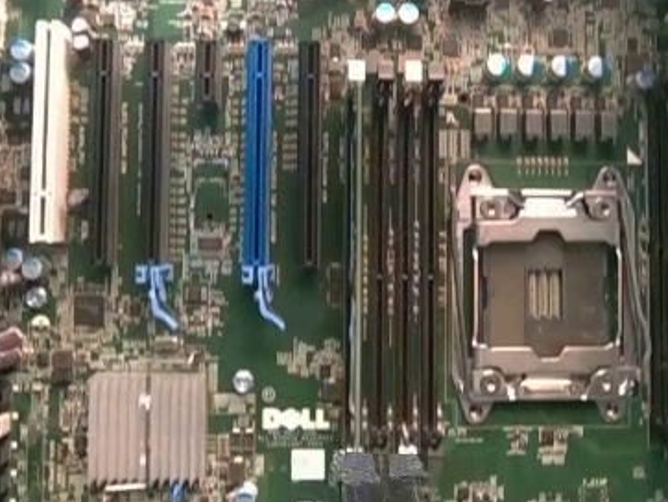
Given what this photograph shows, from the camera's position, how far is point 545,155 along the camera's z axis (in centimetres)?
29.9

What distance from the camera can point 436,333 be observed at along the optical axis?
0.298m

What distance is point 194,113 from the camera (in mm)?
296

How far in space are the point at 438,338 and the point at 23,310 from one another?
16.8 centimetres

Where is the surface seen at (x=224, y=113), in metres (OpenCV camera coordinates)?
(-0.045, -0.057, 0.296)

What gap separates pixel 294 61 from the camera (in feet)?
0.972

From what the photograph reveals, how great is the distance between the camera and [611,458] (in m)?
0.302

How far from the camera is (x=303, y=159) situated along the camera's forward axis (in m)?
0.293

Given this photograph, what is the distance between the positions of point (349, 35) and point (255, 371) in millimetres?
143

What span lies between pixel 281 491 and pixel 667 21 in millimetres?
253

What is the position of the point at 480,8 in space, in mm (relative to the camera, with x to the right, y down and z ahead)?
(61, -100, 293)

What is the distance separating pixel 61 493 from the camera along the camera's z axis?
11.73 inches

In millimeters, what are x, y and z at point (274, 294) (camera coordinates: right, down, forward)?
(-24, 17, 298)

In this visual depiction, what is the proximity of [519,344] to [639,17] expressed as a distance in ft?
0.483

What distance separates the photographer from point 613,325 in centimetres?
29.9

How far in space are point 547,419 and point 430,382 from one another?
0.167 feet

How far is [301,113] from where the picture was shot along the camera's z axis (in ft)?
0.955

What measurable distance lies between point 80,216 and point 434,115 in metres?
0.150
